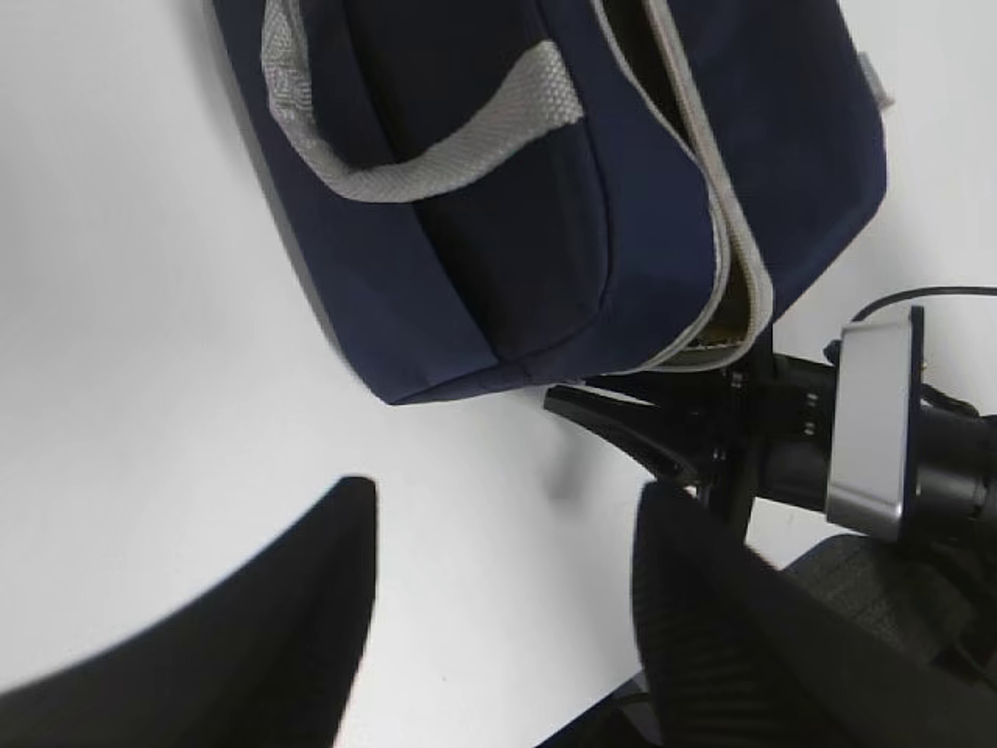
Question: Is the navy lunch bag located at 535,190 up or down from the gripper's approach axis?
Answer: Up.

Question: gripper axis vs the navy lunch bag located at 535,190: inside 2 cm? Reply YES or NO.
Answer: NO.

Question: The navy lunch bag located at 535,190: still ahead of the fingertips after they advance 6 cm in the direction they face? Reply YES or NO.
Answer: YES.

